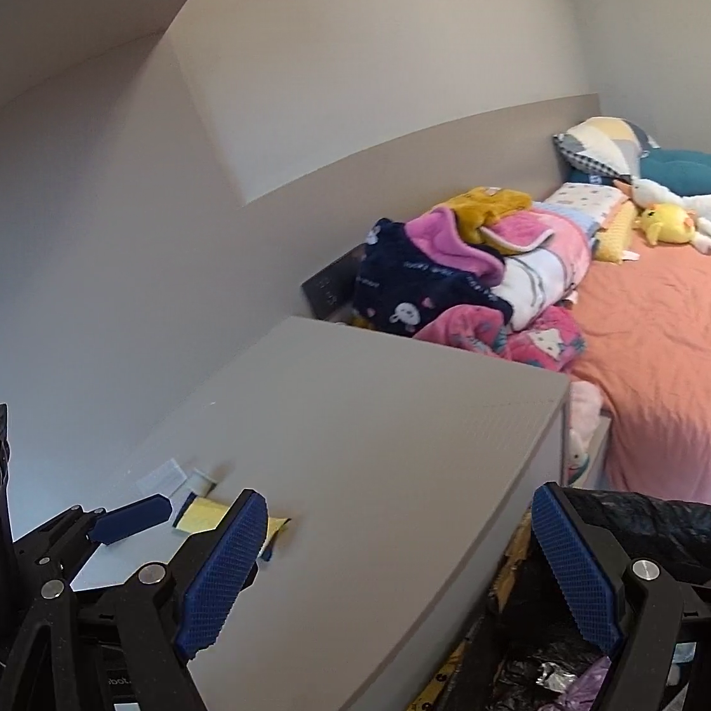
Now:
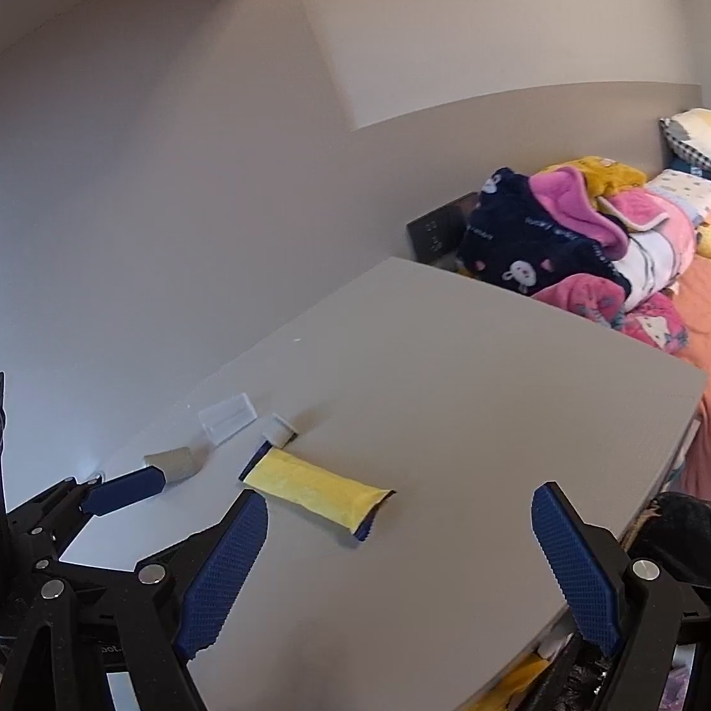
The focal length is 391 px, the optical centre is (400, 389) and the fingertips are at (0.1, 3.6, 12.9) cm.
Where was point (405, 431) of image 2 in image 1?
[299, 469]
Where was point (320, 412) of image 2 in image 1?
[233, 463]
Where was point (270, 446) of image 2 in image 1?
[194, 496]
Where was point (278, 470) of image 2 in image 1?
[201, 514]
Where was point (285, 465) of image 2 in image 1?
[207, 510]
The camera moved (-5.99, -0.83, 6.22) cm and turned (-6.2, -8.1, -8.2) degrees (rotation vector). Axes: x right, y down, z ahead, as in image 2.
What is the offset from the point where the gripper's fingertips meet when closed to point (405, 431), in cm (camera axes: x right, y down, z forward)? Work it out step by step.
In image 1: (299, 469)
Lens distortion: too large to triangulate
Depth ≈ 33.8 cm
Right of the camera = (x - centre x) * depth / focal length = (405 - 400) * 33.8 / 391 = 0.4 cm
Down from the camera = (y - centre y) * depth / focal length = (431 - 389) * 33.8 / 391 = 3.6 cm
Offset = (right, down, depth) - fingertips = (0.4, 3.6, 33.8) - (0.1, 3.6, 12.9) = (0.3, 0.0, 20.9) cm
Would closing now pinch that exact spot? no
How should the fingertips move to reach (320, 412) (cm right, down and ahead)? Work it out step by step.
In image 1: (233, 463)
Lens distortion: too large to triangulate
Depth ≈ 38.6 cm
Right of the camera ≈ -8.0 cm
Down from the camera ≈ 2.4 cm
Offset = (right, down, depth) - fingertips = (-8.0, 2.4, 38.6) - (0.1, 3.6, 12.9) = (-8.1, -1.2, 25.7) cm
Would closing now pinch that exact spot? no
